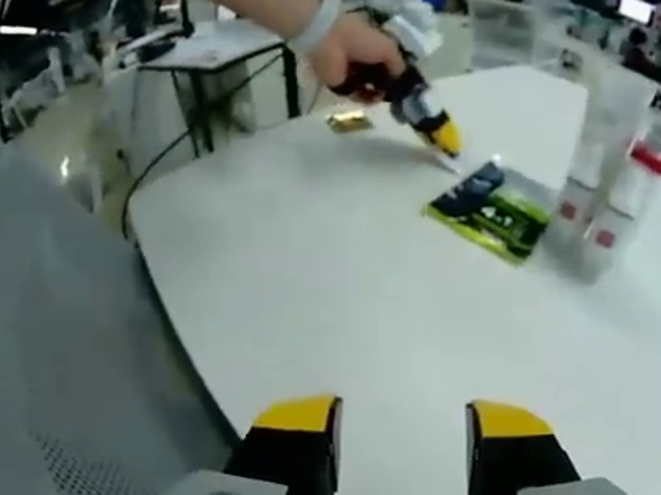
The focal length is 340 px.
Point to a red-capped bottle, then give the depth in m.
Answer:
(637, 190), 0.179 m

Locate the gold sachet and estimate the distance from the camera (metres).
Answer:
(347, 118), 0.515 metres

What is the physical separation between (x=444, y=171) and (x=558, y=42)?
7.504ft

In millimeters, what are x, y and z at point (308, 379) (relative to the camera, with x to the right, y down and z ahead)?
(-17, 89, 220)

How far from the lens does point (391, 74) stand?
0.333 meters

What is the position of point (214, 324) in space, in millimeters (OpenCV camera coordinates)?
(-95, 61, 259)

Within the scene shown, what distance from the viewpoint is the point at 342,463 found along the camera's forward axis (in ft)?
0.575

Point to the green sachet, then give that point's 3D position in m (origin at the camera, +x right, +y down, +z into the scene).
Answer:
[494, 211], at (0.167, -0.038, 0.319)

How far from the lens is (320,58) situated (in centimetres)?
30.1

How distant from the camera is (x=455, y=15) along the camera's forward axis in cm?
208.8

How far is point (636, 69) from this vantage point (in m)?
1.312

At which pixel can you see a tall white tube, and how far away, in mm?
(601, 150), 204 mm

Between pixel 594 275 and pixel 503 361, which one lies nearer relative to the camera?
pixel 503 361

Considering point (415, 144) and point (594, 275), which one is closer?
point (594, 275)

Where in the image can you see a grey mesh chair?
[24, 374]

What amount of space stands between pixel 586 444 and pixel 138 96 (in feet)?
6.058

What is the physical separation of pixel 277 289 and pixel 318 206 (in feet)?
0.371

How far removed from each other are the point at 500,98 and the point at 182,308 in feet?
2.260

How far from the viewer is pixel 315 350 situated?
236 millimetres

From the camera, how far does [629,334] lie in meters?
0.199

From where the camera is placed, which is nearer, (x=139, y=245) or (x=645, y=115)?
(x=645, y=115)

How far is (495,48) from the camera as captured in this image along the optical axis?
154.2 centimetres
